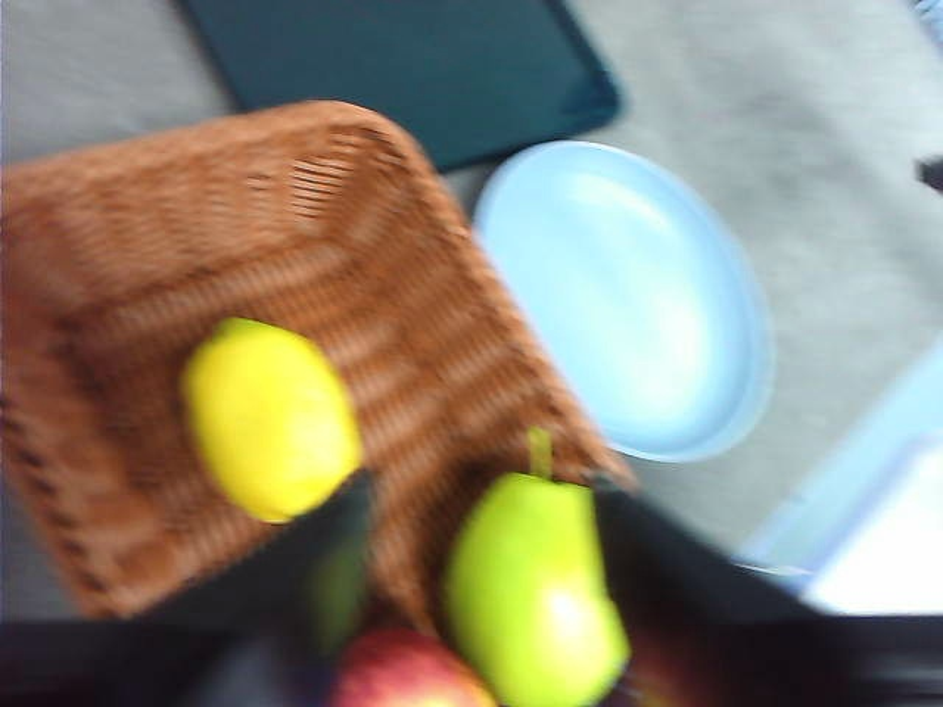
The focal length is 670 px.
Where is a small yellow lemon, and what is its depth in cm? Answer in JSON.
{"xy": [270, 419], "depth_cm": 23.7}
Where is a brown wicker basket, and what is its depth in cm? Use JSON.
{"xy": [103, 236], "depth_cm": 26.1}
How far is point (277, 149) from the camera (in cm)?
28.6
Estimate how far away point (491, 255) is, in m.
0.39
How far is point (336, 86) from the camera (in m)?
0.38
